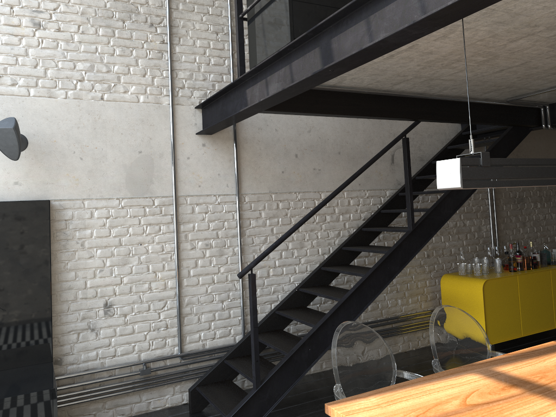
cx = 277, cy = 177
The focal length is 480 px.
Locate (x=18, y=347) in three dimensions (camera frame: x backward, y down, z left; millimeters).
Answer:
(-3383, 1200, 1825)

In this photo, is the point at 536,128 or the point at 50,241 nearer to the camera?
the point at 50,241

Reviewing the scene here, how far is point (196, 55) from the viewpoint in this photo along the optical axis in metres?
4.27

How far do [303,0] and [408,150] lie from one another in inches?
68.0

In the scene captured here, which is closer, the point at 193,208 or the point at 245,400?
the point at 245,400

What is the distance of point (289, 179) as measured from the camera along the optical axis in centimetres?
459

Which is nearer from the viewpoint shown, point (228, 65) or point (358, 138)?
point (228, 65)

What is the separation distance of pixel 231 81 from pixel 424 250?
2.82 m

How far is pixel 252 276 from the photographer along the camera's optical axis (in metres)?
3.33

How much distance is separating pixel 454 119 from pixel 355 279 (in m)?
1.84

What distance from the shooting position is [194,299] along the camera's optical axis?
4081 millimetres

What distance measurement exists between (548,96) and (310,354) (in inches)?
124

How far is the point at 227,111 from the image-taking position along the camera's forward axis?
370cm

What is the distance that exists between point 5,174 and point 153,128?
1151 mm

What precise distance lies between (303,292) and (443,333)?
1700 millimetres

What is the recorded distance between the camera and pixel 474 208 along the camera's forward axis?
572 cm

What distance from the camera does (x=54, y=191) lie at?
365cm

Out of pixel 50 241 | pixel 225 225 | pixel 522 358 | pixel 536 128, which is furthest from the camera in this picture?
pixel 536 128

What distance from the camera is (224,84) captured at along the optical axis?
4.36m

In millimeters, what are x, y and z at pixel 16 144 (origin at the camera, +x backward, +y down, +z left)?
(-3319, -225, 1806)

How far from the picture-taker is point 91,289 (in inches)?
147

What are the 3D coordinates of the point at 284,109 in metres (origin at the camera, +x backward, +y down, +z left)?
(-3.44, -0.49, -0.05)

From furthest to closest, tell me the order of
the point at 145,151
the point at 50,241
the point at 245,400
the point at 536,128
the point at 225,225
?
the point at 536,128 > the point at 225,225 > the point at 145,151 > the point at 50,241 > the point at 245,400
